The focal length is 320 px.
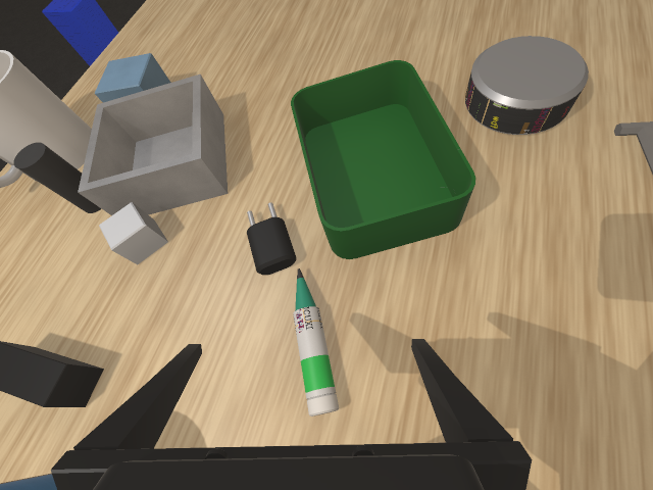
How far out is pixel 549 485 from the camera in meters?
0.173

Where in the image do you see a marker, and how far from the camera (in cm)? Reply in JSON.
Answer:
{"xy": [313, 352], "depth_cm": 20.7}

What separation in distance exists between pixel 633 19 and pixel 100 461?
1.626 feet

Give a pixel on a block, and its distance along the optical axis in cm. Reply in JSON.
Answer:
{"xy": [46, 377], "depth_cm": 21.6}

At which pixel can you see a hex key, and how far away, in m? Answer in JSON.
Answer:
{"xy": [642, 136], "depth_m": 0.248}

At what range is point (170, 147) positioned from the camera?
34.0 cm

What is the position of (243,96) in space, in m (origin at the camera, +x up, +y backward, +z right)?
(0.165, -0.361, -0.092)

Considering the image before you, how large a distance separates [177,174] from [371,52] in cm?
24.7

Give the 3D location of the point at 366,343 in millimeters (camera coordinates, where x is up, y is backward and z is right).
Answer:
(-67, -221, 27)

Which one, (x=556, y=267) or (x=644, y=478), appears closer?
(x=644, y=478)

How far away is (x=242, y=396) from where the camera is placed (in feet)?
0.723

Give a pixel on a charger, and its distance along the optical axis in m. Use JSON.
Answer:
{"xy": [270, 244], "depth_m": 0.248}

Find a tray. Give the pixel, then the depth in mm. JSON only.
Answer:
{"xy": [381, 160], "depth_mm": 284}

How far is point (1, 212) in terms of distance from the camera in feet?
1.132

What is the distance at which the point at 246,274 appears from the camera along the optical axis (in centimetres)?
26.1

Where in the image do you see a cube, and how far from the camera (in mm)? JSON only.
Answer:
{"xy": [133, 234], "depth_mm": 259}

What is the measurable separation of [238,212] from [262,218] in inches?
1.00

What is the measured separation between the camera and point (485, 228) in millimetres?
243

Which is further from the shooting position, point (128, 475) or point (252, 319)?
point (252, 319)

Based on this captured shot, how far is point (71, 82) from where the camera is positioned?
2055 mm

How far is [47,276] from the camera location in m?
0.296

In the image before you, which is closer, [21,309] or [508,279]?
[508,279]

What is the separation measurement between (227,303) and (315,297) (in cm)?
7.1
